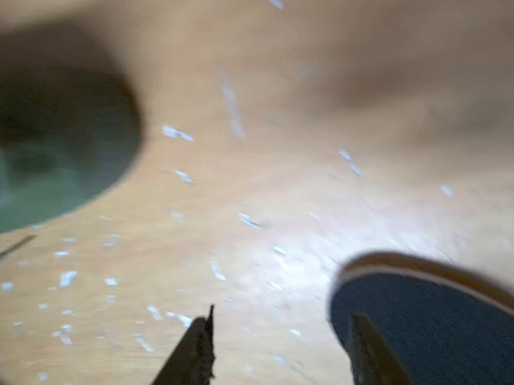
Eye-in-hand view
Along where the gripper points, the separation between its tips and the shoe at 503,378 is 0.8 in.
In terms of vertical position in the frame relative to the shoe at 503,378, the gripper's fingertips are further up.
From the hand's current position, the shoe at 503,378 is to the right.
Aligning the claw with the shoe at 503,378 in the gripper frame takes 3.8 in to the right and 2.2 in down.
